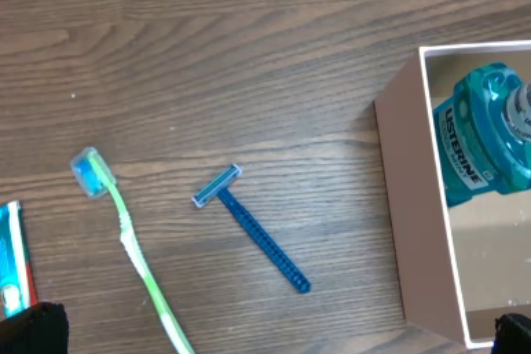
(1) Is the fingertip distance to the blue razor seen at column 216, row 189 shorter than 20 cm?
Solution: no
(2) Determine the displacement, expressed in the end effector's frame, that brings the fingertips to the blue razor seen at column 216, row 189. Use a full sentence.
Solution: Go 4.7 cm to the left, 9.3 cm down and 23.3 cm forward.
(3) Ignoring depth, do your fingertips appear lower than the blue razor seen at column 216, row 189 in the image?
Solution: Yes.
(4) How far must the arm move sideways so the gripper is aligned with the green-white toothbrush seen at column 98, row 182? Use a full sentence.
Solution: Lining my fingers up with the green-white toothbrush seen at column 98, row 182 takes a sideways move of 14.0 cm to the left.
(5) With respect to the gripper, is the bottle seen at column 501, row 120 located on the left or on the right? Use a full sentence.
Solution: Aligning the TCP with the bottle seen at column 501, row 120 requires a shift to the right.
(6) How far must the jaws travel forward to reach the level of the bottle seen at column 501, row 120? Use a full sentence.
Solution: The forward offset of the bottle seen at column 501, row 120 from the gripper's fingertips along the gripper's axis is 16.0 cm.
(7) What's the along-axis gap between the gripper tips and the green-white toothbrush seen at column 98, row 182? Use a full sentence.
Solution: The axial distance from the jaws to the green-white toothbrush seen at column 98, row 182 is 23.7 cm.
